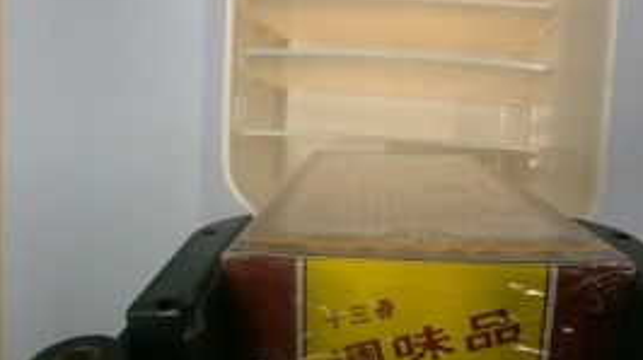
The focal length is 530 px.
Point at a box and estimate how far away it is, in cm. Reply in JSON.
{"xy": [424, 288], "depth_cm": 7.6}
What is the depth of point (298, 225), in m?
0.09
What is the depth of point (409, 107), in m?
0.27
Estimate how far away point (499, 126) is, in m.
0.26
